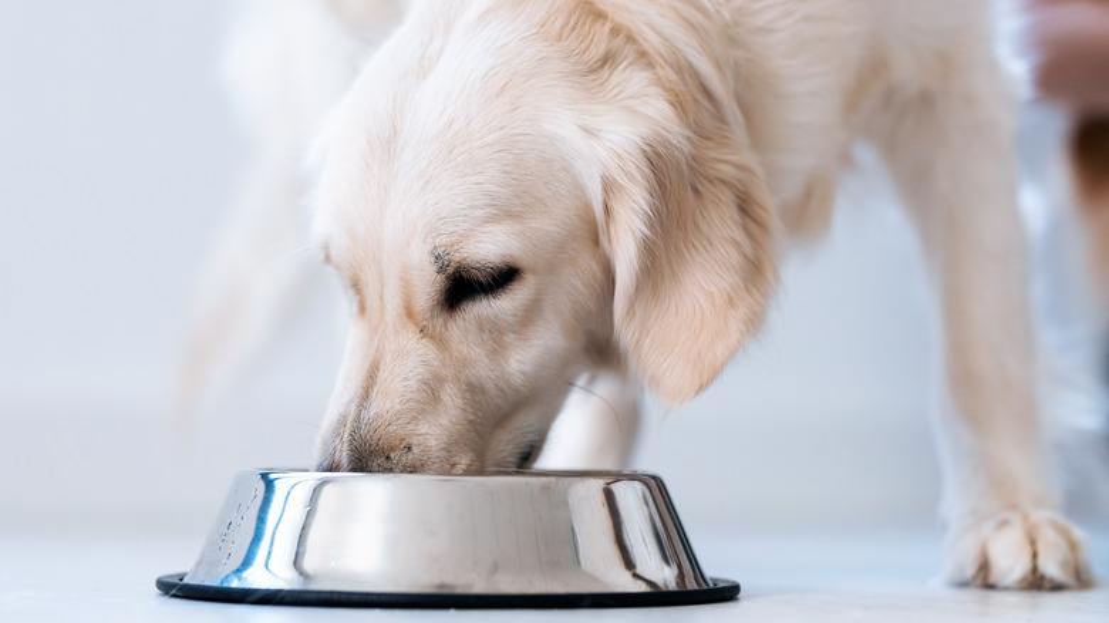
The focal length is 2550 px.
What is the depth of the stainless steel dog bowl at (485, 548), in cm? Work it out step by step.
Edge pixels: (157, 581), (738, 584)
Physical span ~ 22.9 cm
Span in the image = sqrt((738 - 157)**2 + (584 - 581)**2) = 581 px
Distance from the camera = focal length * physical span / span in the image = 2550 * 22.9 / 581 = 100.5 cm
